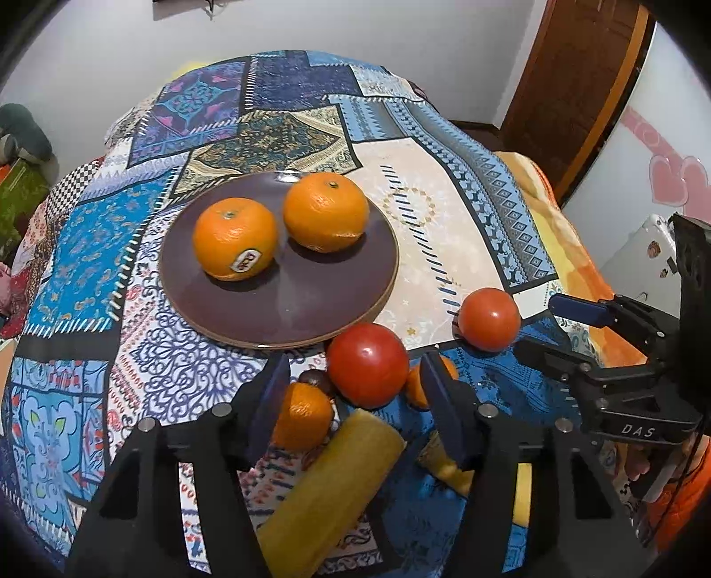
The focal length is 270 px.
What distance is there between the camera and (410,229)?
255 mm

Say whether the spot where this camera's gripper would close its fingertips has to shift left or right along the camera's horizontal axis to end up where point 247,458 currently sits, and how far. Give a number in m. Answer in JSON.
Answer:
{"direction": "left", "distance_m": 0.030}

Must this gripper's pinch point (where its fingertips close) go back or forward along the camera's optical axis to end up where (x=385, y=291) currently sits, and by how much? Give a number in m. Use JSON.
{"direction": "forward", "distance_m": 0.058}

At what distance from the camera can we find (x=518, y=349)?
139 millimetres

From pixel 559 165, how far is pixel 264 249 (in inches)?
80.20

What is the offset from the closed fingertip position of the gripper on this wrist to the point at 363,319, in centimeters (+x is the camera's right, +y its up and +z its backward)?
(0.4, 1.4, -4.5)

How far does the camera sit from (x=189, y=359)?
151 mm

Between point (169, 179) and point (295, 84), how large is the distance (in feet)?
0.941

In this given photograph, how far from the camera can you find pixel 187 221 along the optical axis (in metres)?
0.201

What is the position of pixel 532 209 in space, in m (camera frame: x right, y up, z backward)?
(0.212, 0.094, -0.271)

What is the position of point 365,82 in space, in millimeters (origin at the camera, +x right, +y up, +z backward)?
(17, 399, -423)

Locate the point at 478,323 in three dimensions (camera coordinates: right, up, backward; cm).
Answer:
(8.3, -2.4, -17.2)

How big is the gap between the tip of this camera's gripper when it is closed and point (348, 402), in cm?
4.4

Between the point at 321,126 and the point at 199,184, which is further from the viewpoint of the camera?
the point at 321,126

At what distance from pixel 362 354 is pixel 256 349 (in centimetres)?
7.3

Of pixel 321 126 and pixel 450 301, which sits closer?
pixel 450 301

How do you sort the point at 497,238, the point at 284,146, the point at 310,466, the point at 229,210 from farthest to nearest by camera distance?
the point at 284,146 > the point at 497,238 > the point at 229,210 > the point at 310,466

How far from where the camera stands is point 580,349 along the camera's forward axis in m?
0.193

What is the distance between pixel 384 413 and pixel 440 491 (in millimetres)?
63

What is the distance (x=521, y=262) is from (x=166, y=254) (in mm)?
321

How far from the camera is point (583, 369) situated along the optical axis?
0.323ft

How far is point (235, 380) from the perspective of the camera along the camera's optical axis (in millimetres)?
149

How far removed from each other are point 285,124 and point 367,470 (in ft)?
1.359

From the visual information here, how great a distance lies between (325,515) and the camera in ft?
0.294

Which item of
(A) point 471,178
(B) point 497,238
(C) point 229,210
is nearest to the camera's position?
(C) point 229,210

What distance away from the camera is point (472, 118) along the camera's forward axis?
171.2 centimetres

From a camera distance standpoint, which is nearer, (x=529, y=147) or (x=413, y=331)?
(x=413, y=331)
